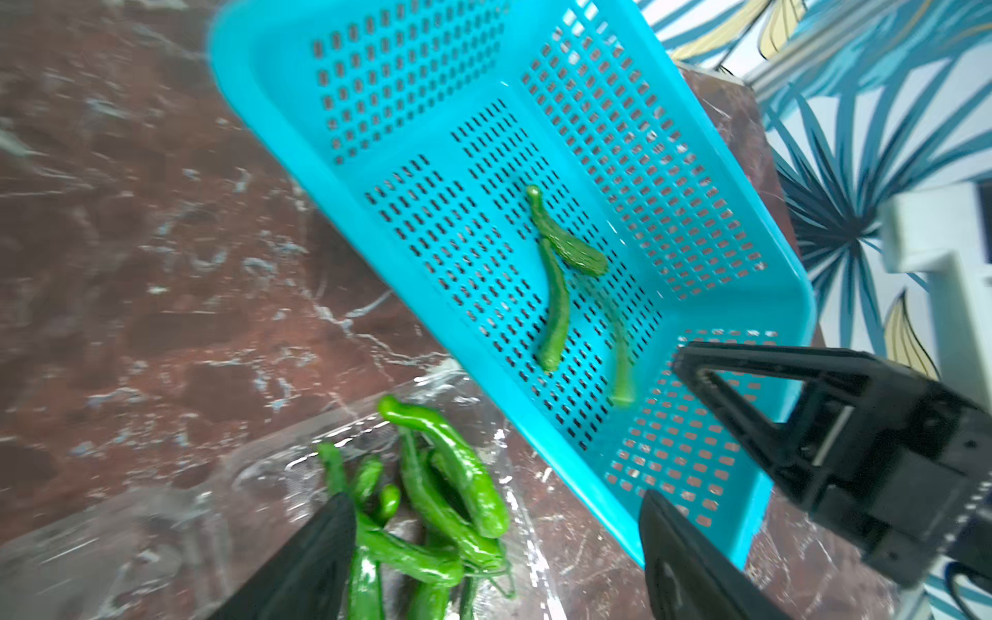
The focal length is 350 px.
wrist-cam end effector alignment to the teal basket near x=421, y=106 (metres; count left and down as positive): [0.054, -0.097]
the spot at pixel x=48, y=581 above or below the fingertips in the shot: below
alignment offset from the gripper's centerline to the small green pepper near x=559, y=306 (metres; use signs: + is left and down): [-0.054, 0.040]
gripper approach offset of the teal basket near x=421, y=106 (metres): 0.231
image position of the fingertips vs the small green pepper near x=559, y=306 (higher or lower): lower
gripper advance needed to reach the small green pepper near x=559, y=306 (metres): 0.194
